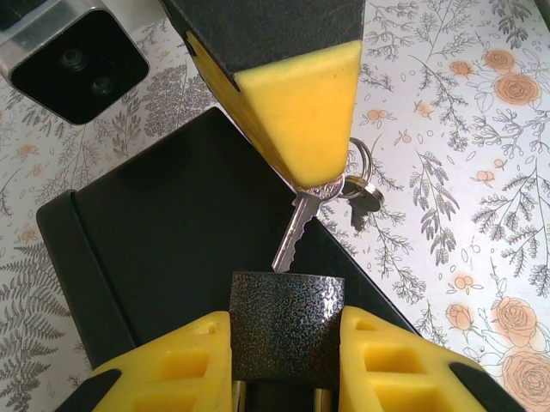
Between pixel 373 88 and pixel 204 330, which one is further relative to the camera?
pixel 373 88

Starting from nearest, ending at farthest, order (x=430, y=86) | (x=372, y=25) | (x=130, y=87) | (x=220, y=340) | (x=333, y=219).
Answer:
(x=220, y=340) → (x=130, y=87) → (x=333, y=219) → (x=430, y=86) → (x=372, y=25)

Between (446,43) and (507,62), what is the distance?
64mm

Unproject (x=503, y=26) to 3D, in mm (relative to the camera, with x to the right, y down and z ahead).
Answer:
(245, -197, 361)

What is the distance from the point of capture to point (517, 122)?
310 mm

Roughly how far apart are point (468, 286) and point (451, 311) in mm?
25

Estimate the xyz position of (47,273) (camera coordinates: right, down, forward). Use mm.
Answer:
(-224, 65, 322)

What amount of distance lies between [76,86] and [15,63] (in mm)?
22

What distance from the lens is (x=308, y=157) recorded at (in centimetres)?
9.8

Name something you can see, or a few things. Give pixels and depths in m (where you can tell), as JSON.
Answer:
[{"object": "padlock", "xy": [288, 322], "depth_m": 0.086}, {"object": "key ring", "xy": [359, 176]}]

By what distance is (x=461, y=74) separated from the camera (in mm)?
343

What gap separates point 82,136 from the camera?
39.2 cm

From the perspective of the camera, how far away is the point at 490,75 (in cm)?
33.6

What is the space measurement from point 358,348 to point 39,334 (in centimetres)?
33.5

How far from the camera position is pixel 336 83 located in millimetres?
88

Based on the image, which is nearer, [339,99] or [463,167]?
[339,99]

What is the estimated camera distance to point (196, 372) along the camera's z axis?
0.236 ft

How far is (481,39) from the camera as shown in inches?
14.07
